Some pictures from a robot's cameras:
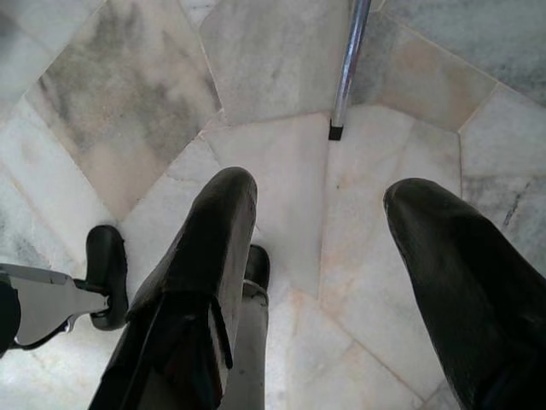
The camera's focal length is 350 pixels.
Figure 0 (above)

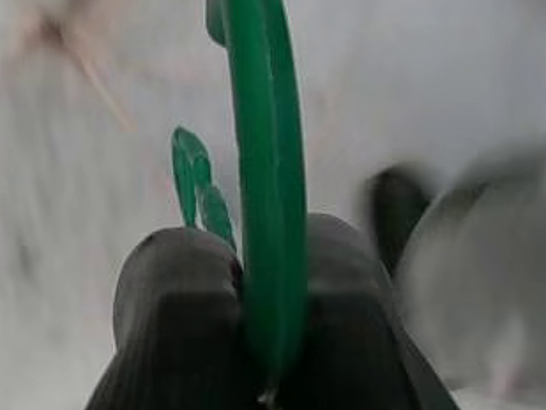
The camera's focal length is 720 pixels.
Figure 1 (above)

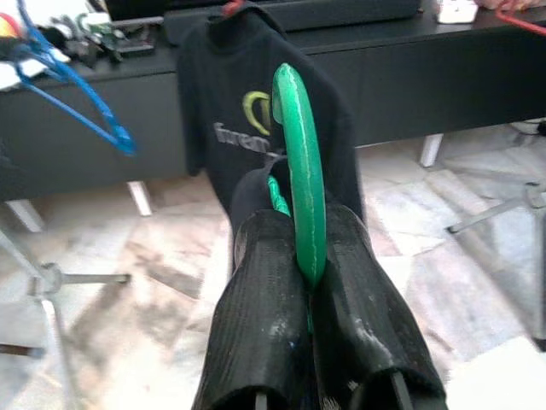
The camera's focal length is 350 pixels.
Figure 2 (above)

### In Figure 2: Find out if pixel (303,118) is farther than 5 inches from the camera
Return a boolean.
false

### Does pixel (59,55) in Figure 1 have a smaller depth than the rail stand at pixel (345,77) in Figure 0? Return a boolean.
false

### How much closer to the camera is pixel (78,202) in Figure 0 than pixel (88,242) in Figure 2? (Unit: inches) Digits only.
21.7

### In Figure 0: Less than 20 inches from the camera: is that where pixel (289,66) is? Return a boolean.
false

